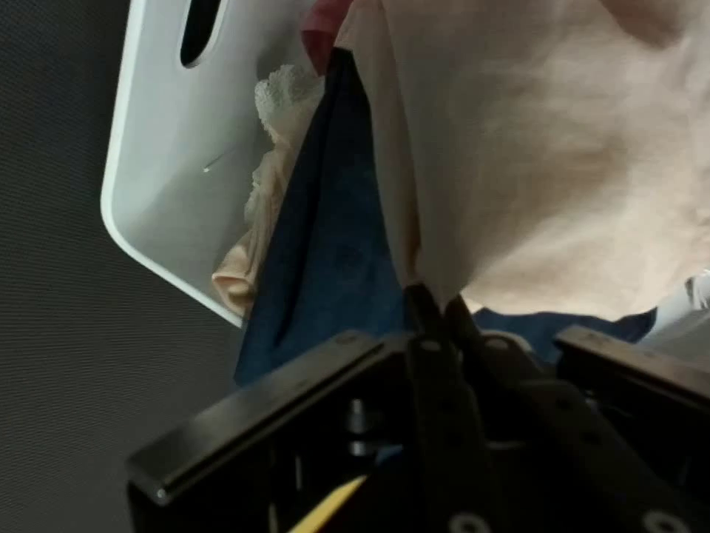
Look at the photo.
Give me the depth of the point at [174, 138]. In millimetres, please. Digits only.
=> 303
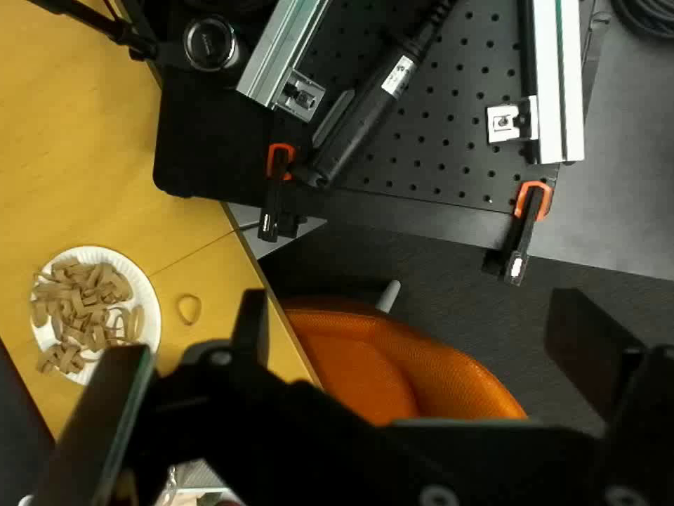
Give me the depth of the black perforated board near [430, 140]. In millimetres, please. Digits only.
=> 582
